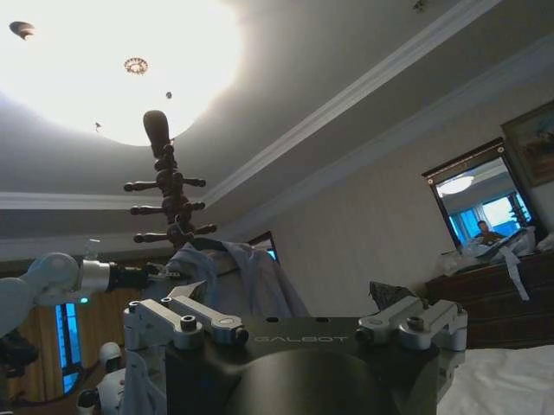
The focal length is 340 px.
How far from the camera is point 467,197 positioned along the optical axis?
10.469 feet

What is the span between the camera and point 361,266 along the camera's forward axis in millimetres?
4036

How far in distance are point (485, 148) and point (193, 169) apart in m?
2.863

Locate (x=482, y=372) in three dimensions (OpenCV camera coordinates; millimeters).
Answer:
(773, 597, 1231)

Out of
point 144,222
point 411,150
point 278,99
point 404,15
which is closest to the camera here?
point 404,15

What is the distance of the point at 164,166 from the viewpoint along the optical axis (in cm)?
109.9

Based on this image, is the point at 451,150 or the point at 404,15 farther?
the point at 451,150

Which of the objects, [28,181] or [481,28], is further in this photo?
[28,181]

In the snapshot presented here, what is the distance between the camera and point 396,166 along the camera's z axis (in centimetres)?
371.3

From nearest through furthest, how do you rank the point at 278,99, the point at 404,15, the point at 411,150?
1. the point at 404,15
2. the point at 278,99
3. the point at 411,150

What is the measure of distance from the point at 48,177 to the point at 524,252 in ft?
13.042

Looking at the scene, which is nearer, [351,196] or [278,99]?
[278,99]

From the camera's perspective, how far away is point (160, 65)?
6.843 ft

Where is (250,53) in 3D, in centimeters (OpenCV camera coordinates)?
(-14.3, -103.2, 221.3)

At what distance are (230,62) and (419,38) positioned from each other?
143.6cm

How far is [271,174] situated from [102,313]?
3.077m

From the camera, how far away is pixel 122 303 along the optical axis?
15.760 feet

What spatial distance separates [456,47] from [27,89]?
2.953 m

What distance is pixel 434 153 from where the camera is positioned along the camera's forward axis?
135.04 inches

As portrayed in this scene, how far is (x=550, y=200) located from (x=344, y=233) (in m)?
2.036

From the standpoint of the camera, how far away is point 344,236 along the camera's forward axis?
13.800 feet

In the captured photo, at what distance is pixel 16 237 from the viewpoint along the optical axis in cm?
372.3

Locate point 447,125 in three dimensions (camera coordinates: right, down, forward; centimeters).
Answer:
(174.6, -84.0, 334.1)
